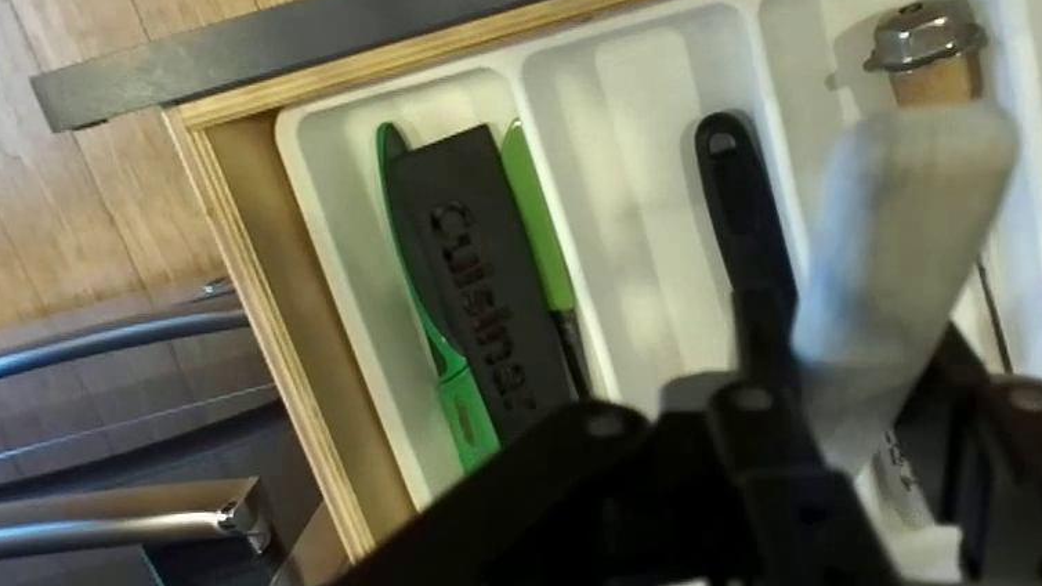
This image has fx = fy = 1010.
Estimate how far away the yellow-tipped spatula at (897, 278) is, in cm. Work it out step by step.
Actual span ~ 2.1 cm
Opposite edges: (810, 242), (955, 302)
Span in the image = sqrt((955 - 810)**2 + (302 - 242)**2) = 157 px
Distance = focal length * actual span / span in the image = 1010 * 2.1 / 157 = 13.5 cm
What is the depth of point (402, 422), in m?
0.436
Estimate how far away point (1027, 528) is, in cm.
10.4
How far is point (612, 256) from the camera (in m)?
0.446
